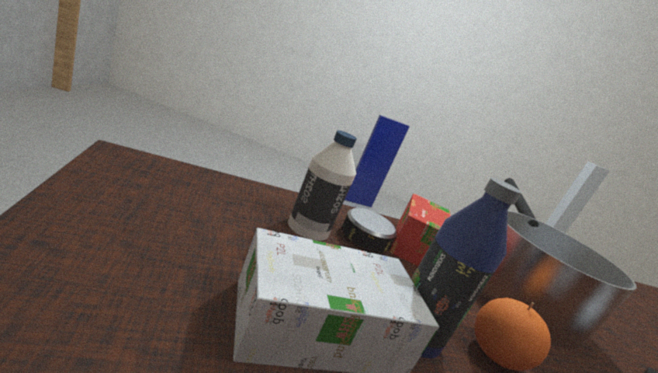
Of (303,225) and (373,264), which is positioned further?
(303,225)

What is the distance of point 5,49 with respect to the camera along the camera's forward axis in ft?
6.897

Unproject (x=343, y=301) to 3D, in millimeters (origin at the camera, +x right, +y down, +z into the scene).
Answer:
(12, 96, 290)

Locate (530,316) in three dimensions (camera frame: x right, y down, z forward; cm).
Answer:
(22.3, 14.4, 38.3)

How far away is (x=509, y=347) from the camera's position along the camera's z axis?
372 mm

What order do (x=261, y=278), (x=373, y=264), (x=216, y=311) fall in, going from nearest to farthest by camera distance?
(x=261, y=278) < (x=216, y=311) < (x=373, y=264)

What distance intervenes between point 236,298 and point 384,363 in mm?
154

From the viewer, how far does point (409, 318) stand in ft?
0.992

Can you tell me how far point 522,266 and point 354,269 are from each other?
29.3 centimetres

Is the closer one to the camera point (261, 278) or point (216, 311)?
point (261, 278)

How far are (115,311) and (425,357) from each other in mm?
300

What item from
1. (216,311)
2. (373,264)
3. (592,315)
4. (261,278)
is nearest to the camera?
(261,278)

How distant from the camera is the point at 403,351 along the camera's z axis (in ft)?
1.033

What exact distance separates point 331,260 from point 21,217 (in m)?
0.303

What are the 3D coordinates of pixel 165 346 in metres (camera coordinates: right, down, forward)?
(-0.127, 0.125, 0.270)

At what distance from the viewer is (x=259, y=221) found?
1.619 feet

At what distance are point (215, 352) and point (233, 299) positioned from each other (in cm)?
6.4

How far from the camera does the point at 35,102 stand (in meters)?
2.214

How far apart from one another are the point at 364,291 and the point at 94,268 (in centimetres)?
24.4

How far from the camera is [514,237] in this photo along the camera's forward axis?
0.508 meters

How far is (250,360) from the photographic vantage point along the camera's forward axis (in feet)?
0.928

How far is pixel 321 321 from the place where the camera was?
0.279m
